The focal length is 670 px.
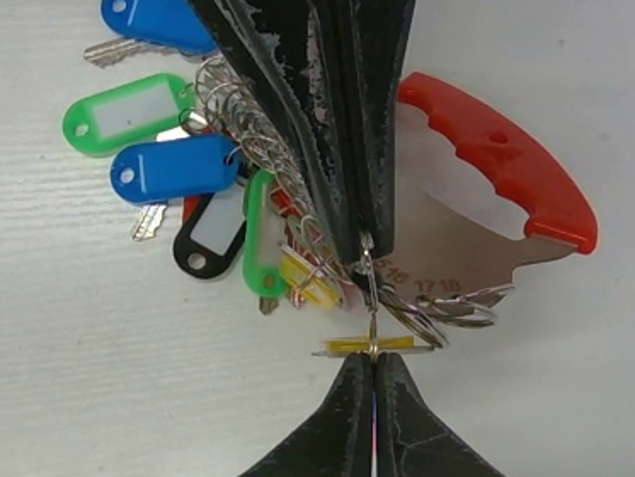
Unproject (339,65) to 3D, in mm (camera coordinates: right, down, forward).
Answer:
(4, -30, 118)

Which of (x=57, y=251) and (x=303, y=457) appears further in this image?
(x=57, y=251)

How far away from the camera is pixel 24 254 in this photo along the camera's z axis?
9.92 inches

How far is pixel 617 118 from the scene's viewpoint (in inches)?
10.53

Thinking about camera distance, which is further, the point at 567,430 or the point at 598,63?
the point at 598,63

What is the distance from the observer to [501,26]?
0.890ft

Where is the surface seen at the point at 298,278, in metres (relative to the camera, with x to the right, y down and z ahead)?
(-0.006, 0.015, 0.241)

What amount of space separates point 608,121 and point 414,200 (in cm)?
13.7

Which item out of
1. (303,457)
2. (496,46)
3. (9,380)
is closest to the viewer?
(303,457)

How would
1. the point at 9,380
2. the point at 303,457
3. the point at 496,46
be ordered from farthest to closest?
the point at 496,46 → the point at 9,380 → the point at 303,457

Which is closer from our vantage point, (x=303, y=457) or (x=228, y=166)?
(x=303, y=457)

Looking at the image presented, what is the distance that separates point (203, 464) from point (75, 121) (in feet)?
0.441

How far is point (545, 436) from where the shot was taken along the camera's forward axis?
0.811ft

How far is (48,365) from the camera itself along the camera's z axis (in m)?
0.246

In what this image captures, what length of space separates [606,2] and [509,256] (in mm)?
168

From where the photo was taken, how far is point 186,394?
246mm

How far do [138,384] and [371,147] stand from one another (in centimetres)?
15.6

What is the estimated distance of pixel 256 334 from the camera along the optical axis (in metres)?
0.250

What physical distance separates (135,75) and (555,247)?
0.173m

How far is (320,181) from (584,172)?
0.557 ft

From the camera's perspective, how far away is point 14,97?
0.854ft

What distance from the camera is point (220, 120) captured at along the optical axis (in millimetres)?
252

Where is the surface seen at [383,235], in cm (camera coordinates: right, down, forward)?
(1.5, 0.0, 14.4)
